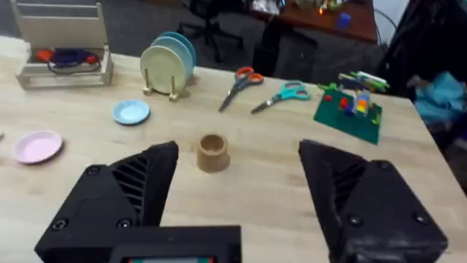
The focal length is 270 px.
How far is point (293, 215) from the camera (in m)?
0.48
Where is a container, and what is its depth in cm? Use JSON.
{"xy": [212, 153], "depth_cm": 48.9}
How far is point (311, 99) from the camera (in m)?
0.73
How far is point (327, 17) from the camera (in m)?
1.38
